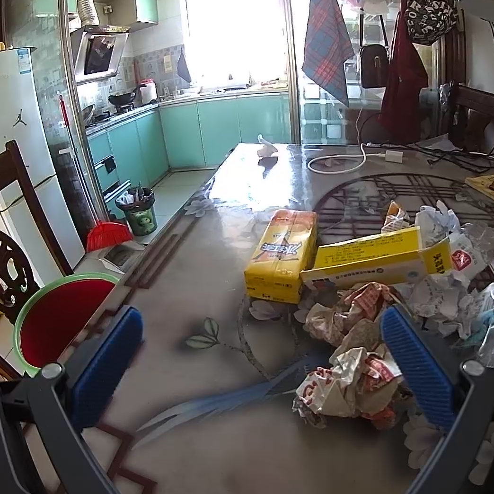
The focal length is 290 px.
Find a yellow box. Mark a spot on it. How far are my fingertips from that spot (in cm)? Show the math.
Where the fingertips would meet: at (262, 301), depth ≈ 13.1 cm
Yellow box: at (284, 251), depth ≈ 31.1 cm
Forward = object depth - fingertip depth = 31.1 - 13.1 = 18.0 cm
Right of the fingertips ≈ 2.3 cm
Down from the fingertips ≈ -0.7 cm
Distance = sqrt(forward^2 + right^2 + down^2) = sqrt(18.0^2 + 2.3^2 + (-0.7)^2) = 18.2 cm
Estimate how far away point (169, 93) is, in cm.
296.7
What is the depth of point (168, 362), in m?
0.236
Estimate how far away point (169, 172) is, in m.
2.973
